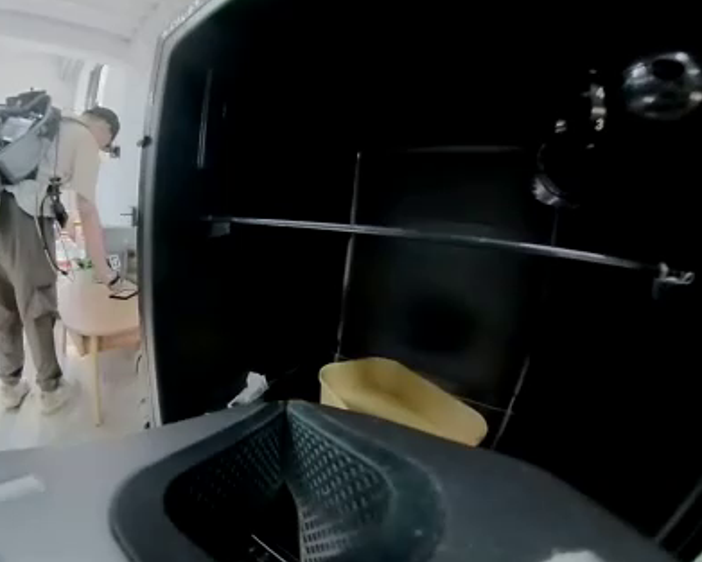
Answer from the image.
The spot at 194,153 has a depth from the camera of 19 cm.
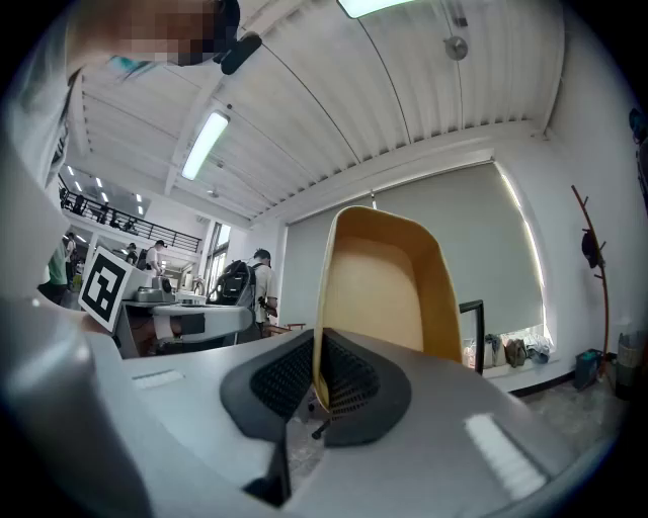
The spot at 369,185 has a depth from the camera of 197 cm.
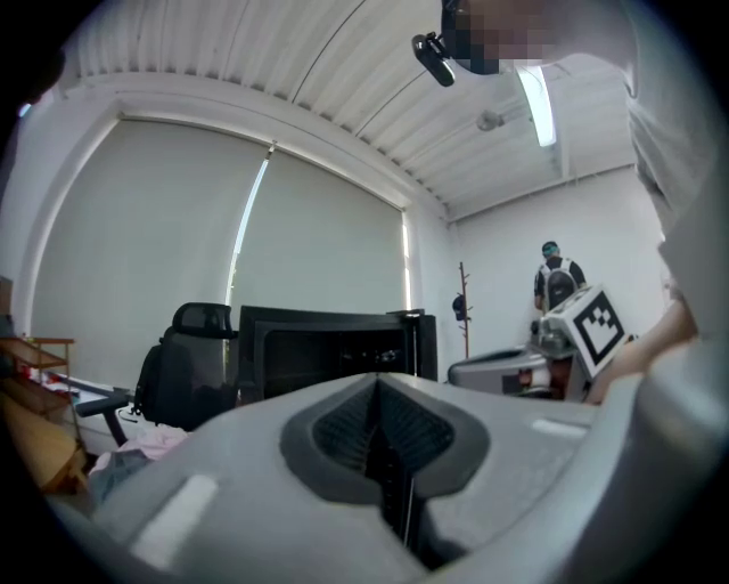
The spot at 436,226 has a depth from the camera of 241 cm.
